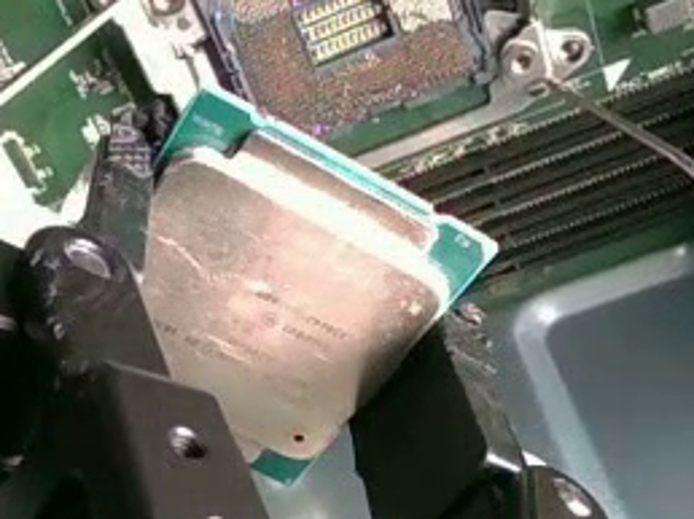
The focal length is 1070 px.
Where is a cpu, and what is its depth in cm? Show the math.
Position in the image: (302, 270)
Edge pixels: (162, 160), (391, 368)
Span in pixels = sqrt((391 - 162)^2 + (368 - 160)^2) = 309 px
Real span ≈ 4.2 cm
Depth = focal length * real span / span in pixels = 1070 * 4.2 / 309 = 14.5 cm
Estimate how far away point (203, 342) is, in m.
0.147
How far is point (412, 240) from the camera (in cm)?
14.1
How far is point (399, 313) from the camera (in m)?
0.143
